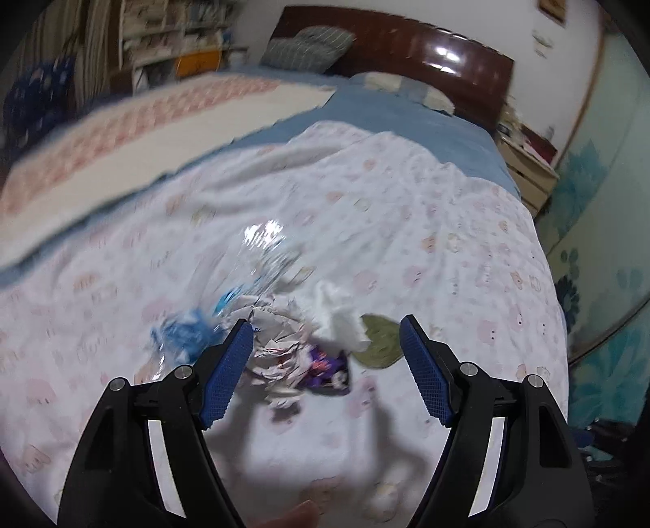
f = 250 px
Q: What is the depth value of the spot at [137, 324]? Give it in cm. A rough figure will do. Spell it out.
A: Sixteen centimetres
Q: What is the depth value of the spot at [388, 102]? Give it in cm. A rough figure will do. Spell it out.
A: Ninety-two centimetres
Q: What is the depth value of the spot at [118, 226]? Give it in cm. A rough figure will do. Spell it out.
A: Twenty-three centimetres
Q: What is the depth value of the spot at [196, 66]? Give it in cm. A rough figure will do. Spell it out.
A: One hundred twenty-six centimetres
